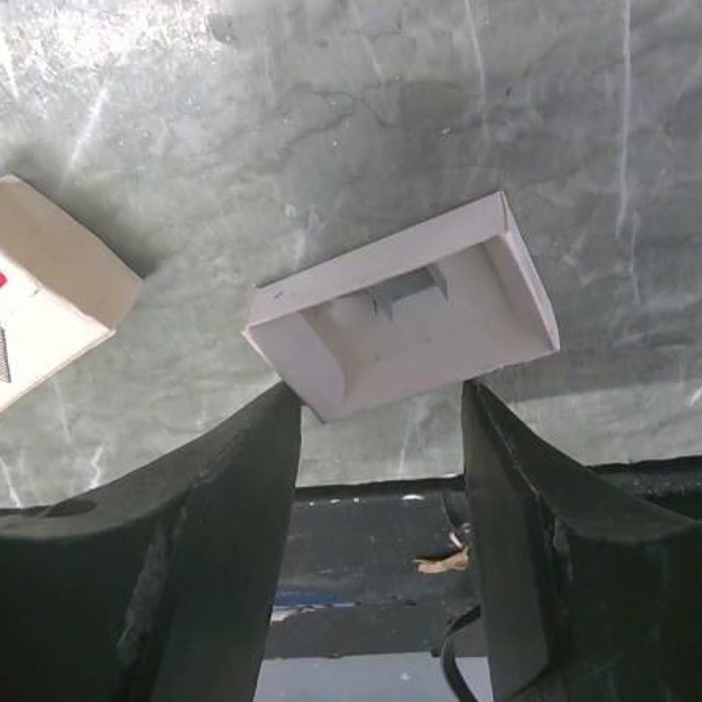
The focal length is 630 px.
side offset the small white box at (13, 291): 6.1 cm left
